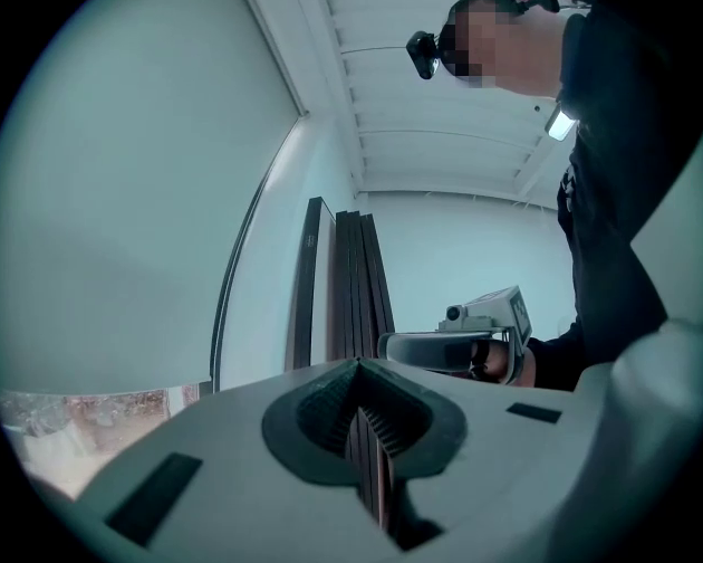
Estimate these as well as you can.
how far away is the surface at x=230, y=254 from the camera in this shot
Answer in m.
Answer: ~0.615 metres
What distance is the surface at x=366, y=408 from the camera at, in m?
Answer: ~0.095 metres
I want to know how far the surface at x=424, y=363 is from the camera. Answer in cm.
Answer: ~11.7 centimetres
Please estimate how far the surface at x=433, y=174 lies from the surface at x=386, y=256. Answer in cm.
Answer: ~107.9 centimetres
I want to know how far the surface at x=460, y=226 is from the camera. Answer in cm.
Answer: ~156.3 centimetres
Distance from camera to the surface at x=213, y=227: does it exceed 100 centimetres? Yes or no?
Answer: no
